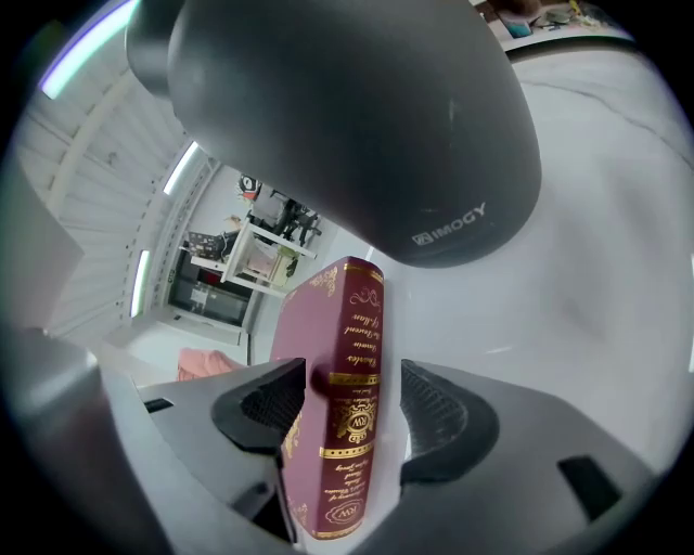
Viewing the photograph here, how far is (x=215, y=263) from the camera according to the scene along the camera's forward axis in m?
1.241

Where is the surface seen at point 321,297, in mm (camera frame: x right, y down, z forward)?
(-28, 15, 152)

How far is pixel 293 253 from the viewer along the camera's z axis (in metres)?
2.480

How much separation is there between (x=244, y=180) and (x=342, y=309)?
2.418 m

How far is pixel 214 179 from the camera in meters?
3.367

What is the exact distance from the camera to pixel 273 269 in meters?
2.424

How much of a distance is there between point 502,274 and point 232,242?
182.8 centimetres

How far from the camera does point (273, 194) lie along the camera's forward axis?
1.672 metres

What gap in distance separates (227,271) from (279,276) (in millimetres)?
1205

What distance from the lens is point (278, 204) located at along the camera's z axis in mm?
1865

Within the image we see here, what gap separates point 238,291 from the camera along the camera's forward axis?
4.392 metres

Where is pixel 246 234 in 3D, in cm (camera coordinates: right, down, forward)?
(-97.7, -43.6, 133.9)

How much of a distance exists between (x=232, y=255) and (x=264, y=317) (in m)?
2.733

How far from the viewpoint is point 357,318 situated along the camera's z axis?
128 mm

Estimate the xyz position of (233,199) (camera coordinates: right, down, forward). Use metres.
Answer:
(-3.360, -2.323, 3.775)

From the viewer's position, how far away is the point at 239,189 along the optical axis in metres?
1.742

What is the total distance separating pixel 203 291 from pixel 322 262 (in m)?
4.673
